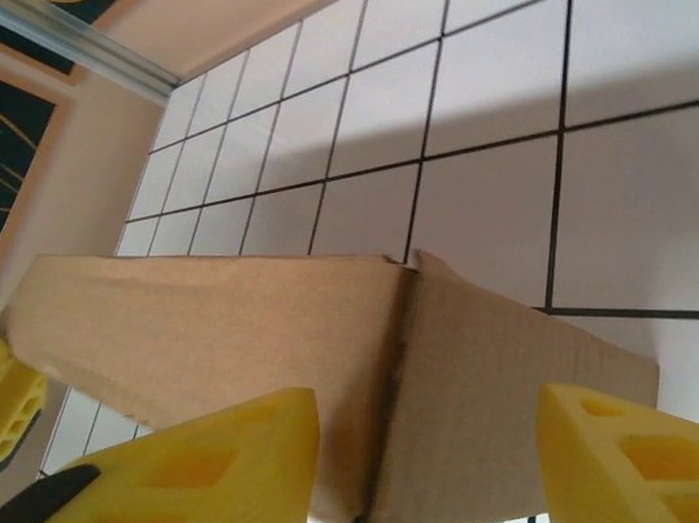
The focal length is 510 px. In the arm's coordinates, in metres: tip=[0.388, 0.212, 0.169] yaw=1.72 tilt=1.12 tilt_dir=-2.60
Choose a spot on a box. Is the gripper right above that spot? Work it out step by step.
Box: pixel (425, 366)
Spot straight below the gripper: (674, 460)
Error right in the picture ≈ -0.003 m
Error up in the picture ≈ 0.009 m
Picture right, in the arm's axes = (cos(yaw), sin(yaw)) = (cos(1.72), sin(1.72)) = (-0.149, 0.989)
Picture up, in the arm's axes = (-sin(yaw), cos(yaw)) = (-0.989, -0.149)
Move = error right * picture right + error up * picture up = -0.003 * (-0.149, 0.989) + 0.009 * (-0.989, -0.149) = (-0.008, -0.004) m
New position = tip + move = (0.388, 0.212) + (-0.008, -0.004) = (0.380, 0.208) m
Distance to move = sqrt((-0.008)^2 + (-0.004)^2) = 0.009 m
Lined up (within 0.02 m)? 0.009 < 0.02, so yes
